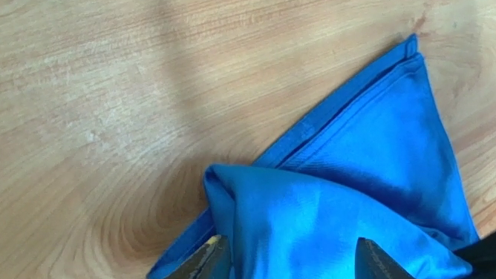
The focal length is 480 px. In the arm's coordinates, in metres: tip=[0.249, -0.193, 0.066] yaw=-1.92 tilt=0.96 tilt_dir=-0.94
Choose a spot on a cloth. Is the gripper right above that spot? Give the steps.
Cloth: at (356, 176)
Where the gripper would land: (206, 222)
Offset right in the picture ~ 0.086 m
Offset up in the picture ~ 0.013 m
Picture right, in the arm's axes = (cos(yaw), sin(yaw)) = (cos(-1.92), sin(-1.92)) = (-0.342, -0.940)
Picture up, in the arm's axes = (-sin(yaw), cos(yaw)) = (0.940, -0.342)
Move = offset right * picture right + offset up * picture up = 0.086 * (-0.342, -0.940) + 0.013 * (0.940, -0.342) = (-0.017, -0.085) m
Goal = tip + move = (0.249, -0.193) + (-0.017, -0.085) = (0.232, -0.278) m
Length of the move = sqrt((-0.017)**2 + (-0.085)**2) = 0.087 m
Lined up (within 0.02 m)? 0.087 >= 0.02, so no
